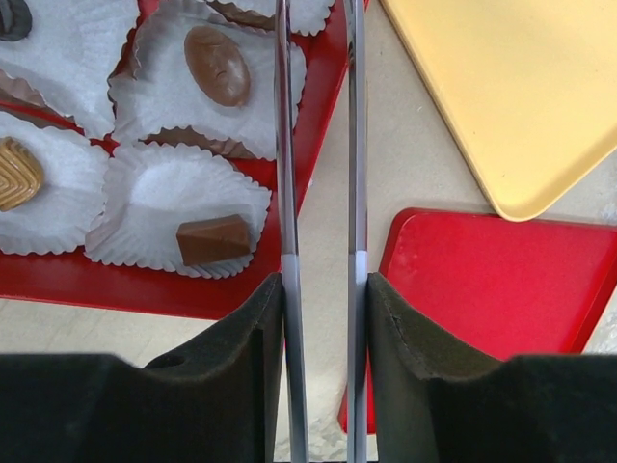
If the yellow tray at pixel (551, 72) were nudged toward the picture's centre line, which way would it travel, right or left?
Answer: left
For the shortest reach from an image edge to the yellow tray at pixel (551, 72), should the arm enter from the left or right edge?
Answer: right
